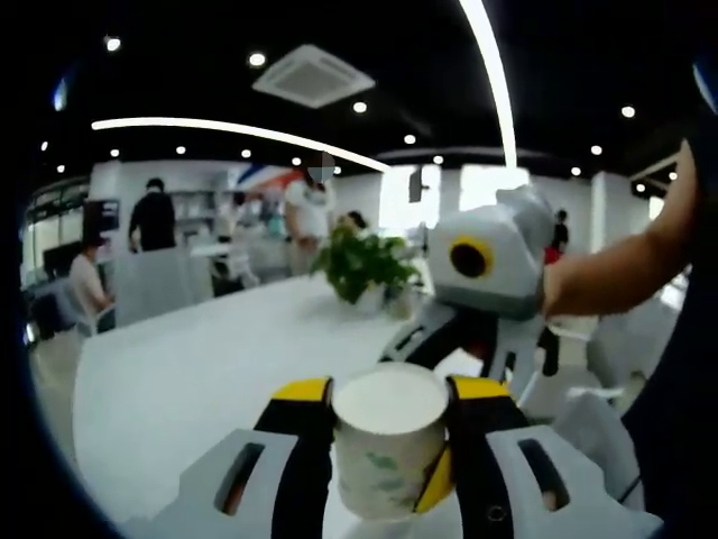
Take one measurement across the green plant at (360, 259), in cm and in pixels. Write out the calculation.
Actual size ~ 30.2 cm
Endpoints: (324, 272), (405, 245)
Apparent size = sqrt((405 - 324)**2 + (272 - 245)**2) = 85 px
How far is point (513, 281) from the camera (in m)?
0.13
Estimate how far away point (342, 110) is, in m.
3.12
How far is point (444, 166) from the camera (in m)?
5.36
